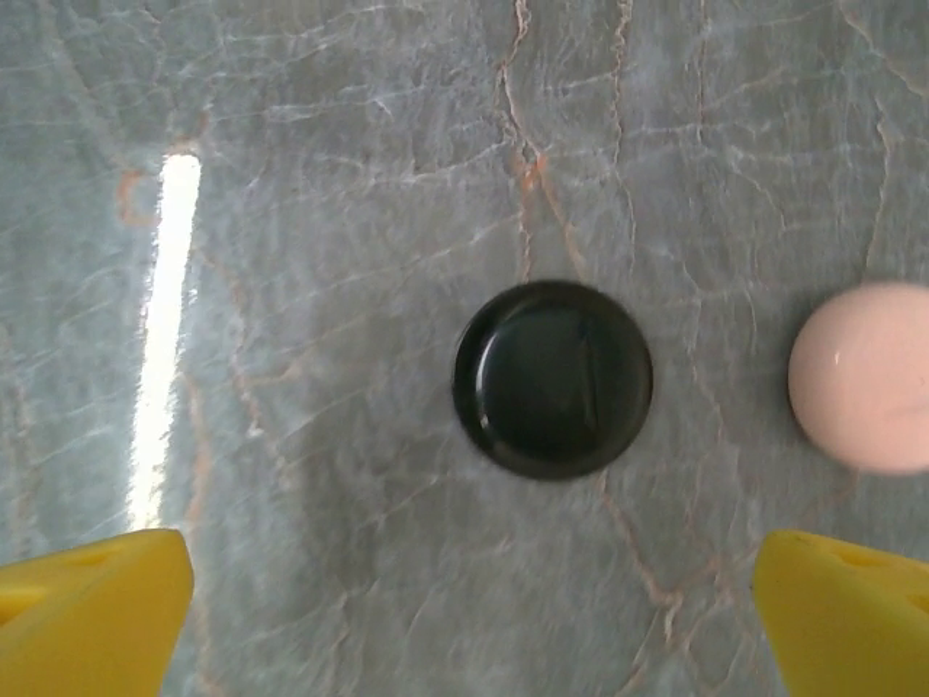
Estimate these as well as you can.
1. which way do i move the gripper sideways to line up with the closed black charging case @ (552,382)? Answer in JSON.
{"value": "right"}
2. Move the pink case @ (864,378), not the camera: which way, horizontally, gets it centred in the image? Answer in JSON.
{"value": "left"}
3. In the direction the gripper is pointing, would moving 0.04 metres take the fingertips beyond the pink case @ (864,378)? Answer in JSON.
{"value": false}
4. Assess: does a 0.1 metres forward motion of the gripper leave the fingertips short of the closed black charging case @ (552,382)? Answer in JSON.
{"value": false}
